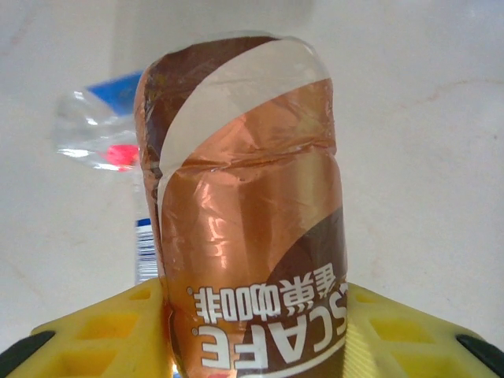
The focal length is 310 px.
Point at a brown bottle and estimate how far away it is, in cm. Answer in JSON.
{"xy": [233, 112], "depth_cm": 6.5}
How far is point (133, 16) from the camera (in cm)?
27.8
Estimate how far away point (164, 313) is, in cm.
7.5
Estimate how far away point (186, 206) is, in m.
0.07
